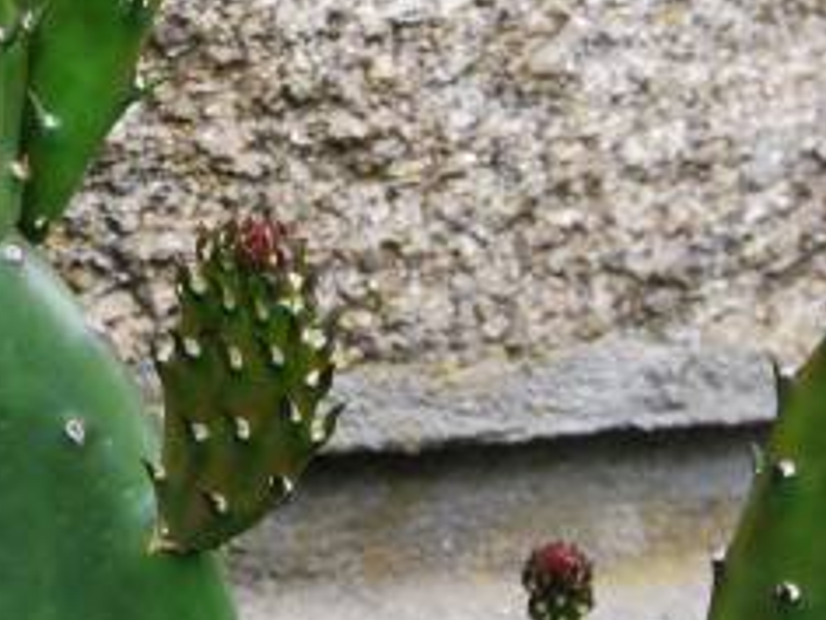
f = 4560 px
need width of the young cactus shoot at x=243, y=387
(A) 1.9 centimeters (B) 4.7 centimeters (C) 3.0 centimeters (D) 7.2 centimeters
C
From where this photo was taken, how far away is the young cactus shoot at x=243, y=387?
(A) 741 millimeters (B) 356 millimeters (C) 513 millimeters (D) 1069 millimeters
A
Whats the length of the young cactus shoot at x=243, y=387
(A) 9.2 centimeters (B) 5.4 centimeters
B
